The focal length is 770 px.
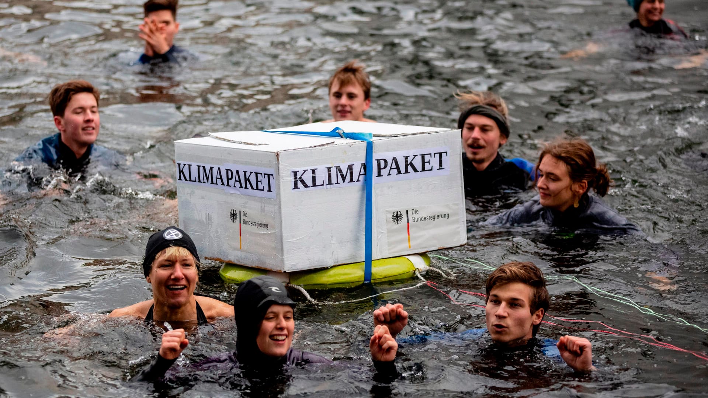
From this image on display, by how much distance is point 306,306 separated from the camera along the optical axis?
5.63 metres

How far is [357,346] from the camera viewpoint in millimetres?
5125

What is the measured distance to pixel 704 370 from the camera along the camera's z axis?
4.68m

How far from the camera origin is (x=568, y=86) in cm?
1217

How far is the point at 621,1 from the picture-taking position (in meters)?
16.2

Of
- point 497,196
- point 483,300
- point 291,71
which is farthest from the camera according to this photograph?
point 291,71

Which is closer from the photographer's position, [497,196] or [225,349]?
[225,349]

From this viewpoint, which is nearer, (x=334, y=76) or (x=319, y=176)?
(x=319, y=176)

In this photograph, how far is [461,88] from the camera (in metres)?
12.0

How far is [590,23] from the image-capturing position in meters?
14.9

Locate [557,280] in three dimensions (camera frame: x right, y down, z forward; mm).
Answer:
(1688, 675, 6395)

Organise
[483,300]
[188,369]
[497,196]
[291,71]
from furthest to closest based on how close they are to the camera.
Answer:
[291,71] > [497,196] > [483,300] > [188,369]

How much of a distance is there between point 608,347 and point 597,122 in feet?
20.6

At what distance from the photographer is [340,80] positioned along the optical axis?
8.93 metres

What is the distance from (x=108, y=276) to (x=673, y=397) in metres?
4.35

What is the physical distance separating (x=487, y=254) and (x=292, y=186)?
8.26ft

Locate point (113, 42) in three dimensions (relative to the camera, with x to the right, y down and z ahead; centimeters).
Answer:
(-441, -287, 1410)

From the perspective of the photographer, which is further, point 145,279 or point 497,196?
point 497,196

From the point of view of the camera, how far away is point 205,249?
5.64m

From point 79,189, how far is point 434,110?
17.2ft

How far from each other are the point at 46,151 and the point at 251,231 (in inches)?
166

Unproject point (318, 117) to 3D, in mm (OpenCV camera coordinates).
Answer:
(-507, -1147, 10867)

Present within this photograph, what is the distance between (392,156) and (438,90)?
6852 mm
